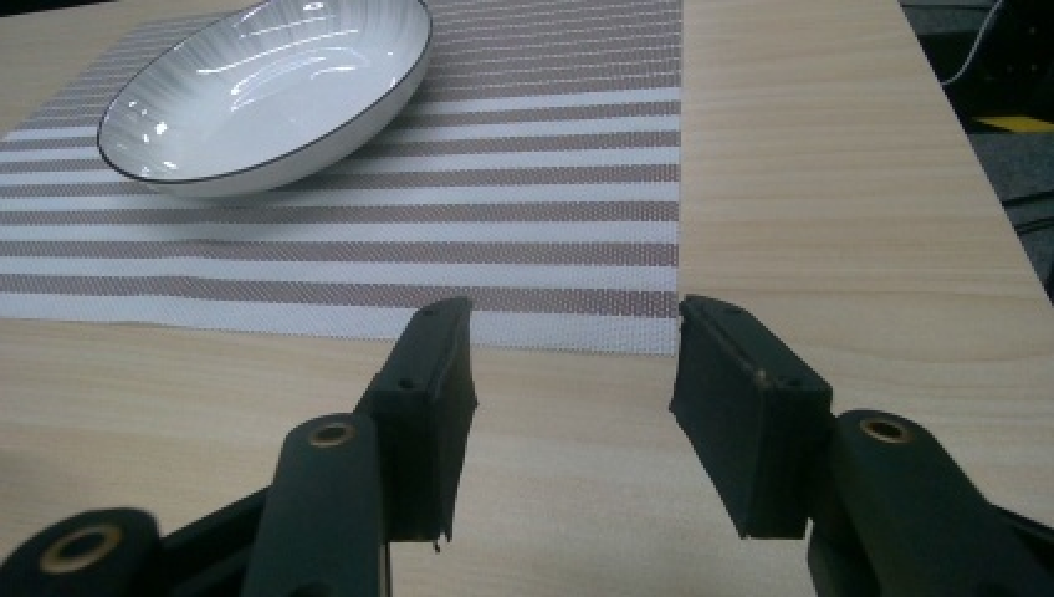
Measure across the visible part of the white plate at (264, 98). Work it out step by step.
Actual size ~ 17.2 cm
Edges: (104, 161), (427, 32)
Size in the image = sqrt((427 - 104)**2 + (161 - 32)**2) = 348 px
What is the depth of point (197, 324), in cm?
22.6
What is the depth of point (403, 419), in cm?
7.3
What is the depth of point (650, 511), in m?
0.150
